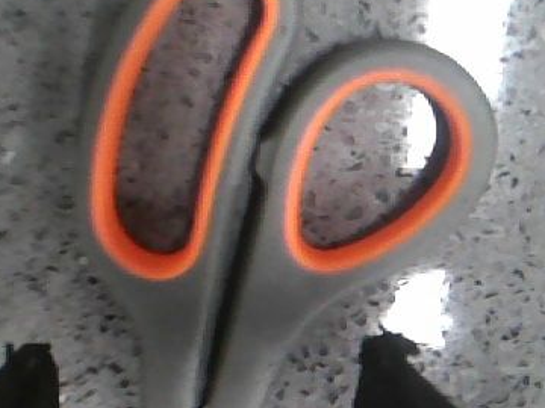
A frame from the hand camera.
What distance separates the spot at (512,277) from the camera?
Around 16.3 cm.
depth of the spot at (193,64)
The camera is 15.5 cm from the spot at (193,64).
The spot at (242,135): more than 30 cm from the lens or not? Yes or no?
no
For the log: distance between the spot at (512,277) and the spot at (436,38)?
Somewhere around 5.3 cm.
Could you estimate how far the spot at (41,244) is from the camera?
The spot at (41,244) sits about 16.3 cm away.
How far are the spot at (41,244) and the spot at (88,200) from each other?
Somewhere around 2.2 cm.
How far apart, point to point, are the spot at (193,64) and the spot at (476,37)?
It comes to 5.7 cm.
